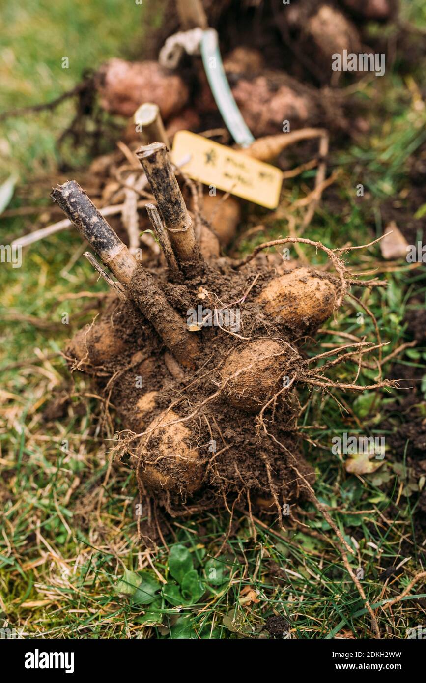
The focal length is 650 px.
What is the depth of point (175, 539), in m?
0.491
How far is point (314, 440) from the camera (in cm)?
51.3
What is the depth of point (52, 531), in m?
0.515
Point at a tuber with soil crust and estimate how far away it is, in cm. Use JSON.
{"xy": [210, 370], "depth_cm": 46.5}
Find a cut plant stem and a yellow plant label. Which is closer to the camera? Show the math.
Cut plant stem: at (127, 271), depth ~ 45.4 cm
Yellow plant label: at (227, 169), depth ~ 59.1 cm
Depths: 45.4 < 59.1
Closer to the camera: cut plant stem
